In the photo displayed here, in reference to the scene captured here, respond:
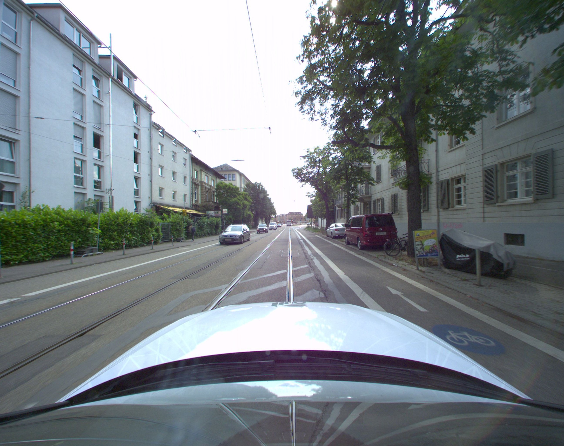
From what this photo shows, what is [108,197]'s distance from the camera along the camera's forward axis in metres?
19.7

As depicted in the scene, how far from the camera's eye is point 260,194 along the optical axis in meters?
68.4

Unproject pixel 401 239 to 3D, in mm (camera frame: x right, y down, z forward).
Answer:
(5106, 757, 9298)

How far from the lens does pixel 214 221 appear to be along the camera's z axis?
2961 cm

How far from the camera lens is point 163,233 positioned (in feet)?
62.3

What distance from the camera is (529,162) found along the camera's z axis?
780 cm

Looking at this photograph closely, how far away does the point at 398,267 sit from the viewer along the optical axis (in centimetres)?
736

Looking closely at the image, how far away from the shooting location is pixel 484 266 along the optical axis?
18.5 feet

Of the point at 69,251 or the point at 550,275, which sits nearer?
the point at 550,275

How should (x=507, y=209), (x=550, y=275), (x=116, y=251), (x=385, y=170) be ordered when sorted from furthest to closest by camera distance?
(x=385, y=170), (x=116, y=251), (x=507, y=209), (x=550, y=275)

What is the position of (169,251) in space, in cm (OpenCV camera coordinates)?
(-713, 180, 1294)

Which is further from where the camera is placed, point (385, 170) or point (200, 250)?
point (385, 170)

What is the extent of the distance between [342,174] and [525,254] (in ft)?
36.1

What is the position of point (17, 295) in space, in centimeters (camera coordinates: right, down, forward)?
(-601, 163, 472)

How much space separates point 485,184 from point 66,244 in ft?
65.3

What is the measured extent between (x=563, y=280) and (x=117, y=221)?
19.1 metres

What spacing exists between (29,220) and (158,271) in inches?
281

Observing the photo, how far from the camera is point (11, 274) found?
6912 millimetres

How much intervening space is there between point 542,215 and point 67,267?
1771 centimetres

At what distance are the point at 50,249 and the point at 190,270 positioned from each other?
810 cm

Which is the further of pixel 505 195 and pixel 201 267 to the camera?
pixel 505 195

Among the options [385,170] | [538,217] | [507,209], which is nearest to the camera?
[538,217]

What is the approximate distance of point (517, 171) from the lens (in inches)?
333
